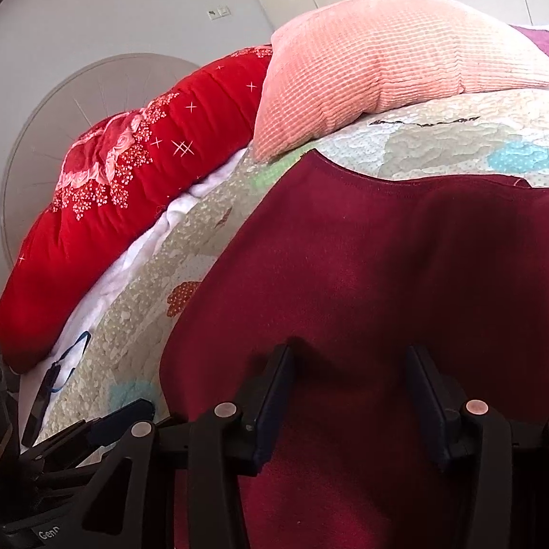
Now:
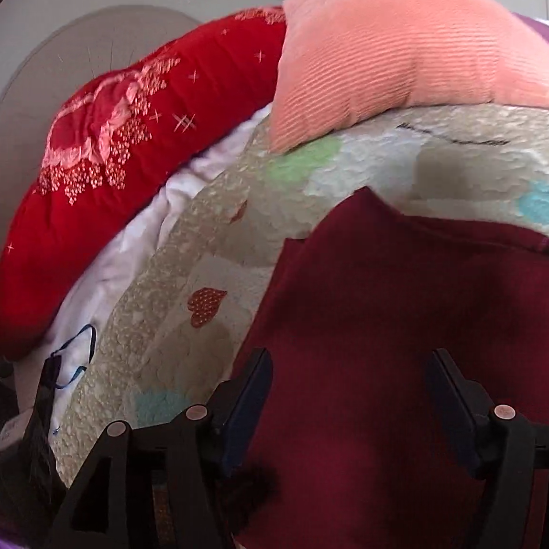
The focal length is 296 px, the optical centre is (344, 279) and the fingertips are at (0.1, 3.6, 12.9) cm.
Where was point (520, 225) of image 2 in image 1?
[491, 173]
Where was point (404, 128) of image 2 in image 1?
[377, 124]
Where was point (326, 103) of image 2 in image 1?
[300, 109]
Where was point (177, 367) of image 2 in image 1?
[147, 355]
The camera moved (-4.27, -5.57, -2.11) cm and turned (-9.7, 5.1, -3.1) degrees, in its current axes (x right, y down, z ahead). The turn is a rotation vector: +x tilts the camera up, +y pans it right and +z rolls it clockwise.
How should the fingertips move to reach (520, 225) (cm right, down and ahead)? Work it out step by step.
In image 1: (491, 173)
Lens distortion: significant, but it mostly cancels in the depth
With the camera's turn undone = (491, 173) rotated by (9.7, -5.1, 3.1) degrees = (476, 126)
Disparity in y = 126 - 225 = -99 px
Pixels from centre = 126 - 279 = -153 px
Depth = (focal length * move down - pixels from centre * move ahead) / disparity = (296 * (-5.57) - (-153) * (-2.11)) / (-99) = (-1648.72 - 322.83) / (-99) = -1971.55 / (-99) = 19.9 cm
Right of the camera: about 13.8 cm
Down from the camera: about -4.3 cm
From the fingertips = (right, down, depth) - fingertips = (13.8, -4.3, 19.9) - (0.1, 3.6, 12.9) = (13.7, -7.9, 7.0) cm
Would closing now pinch that exact spot? no
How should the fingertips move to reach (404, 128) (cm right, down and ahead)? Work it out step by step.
In image 1: (377, 124)
Lens distortion: significant, but it mostly cancels in the depth
With the camera's turn undone = (377, 124) rotated by (9.7, -5.1, 3.1) degrees = (363, 56)
Disparity in y = 56 - 128 = -72 px
Pixels from centre = 56 - 279 = -223 px
Depth = (focal length * move down - pixels from centre * move ahead) / disparity = (296 * (-5.57) - (-223) * (-2.11)) / (-72) = (-1648.72 - 470.53) / (-72) = -2119.25 / (-72) = 29.4 cm
Right of the camera: about 6.7 cm
Down from the camera: about -16.8 cm
From the fingertips = (right, down, depth) - fingertips = (6.7, -16.8, 29.4) - (0.1, 3.6, 12.9) = (6.6, -20.4, 16.5) cm
Would closing now pinch that exact spot? no
